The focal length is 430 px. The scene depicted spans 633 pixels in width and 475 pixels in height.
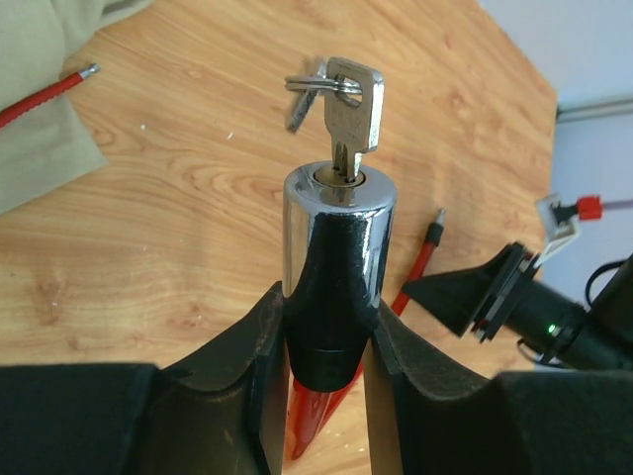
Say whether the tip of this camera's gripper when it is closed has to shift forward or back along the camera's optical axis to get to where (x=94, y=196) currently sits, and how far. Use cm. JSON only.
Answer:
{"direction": "forward", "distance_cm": 11.1}

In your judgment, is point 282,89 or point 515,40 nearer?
point 282,89

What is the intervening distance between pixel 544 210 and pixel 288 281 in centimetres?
36.1

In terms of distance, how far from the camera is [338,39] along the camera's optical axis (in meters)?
0.396

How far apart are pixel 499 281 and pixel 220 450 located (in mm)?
374

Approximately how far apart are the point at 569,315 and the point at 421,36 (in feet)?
1.110

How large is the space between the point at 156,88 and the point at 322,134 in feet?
0.498

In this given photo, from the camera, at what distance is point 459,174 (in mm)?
558

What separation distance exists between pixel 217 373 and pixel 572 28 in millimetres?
735

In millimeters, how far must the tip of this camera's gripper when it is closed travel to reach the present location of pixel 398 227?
333

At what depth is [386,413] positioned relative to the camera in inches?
2.93

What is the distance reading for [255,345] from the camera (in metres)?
0.090

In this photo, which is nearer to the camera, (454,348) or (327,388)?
(327,388)

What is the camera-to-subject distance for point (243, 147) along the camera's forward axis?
1.087 ft

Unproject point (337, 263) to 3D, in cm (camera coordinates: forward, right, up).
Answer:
(9.7, 0.5, -0.6)

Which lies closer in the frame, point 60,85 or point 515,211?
point 60,85

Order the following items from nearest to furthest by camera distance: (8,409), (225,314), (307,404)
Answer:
(8,409) → (307,404) → (225,314)

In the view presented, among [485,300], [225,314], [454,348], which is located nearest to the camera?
[225,314]

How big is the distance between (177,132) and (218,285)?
0.369ft

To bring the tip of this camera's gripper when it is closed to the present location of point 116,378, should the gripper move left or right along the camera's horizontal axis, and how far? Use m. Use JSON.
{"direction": "left", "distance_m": 0.020}

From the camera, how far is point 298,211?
9.4 centimetres

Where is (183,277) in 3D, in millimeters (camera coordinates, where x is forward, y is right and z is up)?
(300, -93, -28)

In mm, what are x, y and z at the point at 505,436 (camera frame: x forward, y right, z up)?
(33, 15, -16)

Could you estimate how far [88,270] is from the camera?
25.9 cm

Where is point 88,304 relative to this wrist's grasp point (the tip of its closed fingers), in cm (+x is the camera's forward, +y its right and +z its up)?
(11.1, -14.1, -2.0)

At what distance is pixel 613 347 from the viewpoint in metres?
0.355

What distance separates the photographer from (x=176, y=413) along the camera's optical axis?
44mm
